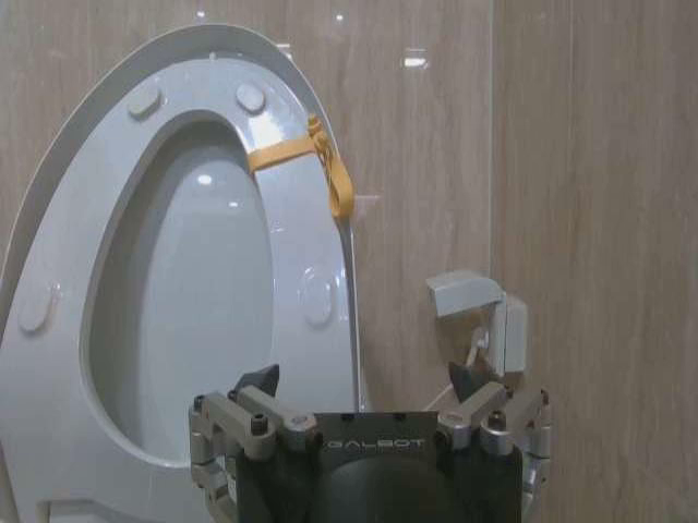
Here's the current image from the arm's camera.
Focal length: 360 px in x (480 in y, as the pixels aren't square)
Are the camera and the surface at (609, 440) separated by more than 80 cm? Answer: No.
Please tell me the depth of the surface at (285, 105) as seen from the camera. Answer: Around 43 cm.
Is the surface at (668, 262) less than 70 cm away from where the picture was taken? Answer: Yes.
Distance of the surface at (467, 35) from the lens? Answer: Around 69 cm.
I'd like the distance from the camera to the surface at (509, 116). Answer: Around 65 cm.
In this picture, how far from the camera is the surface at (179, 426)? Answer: Around 42 cm.
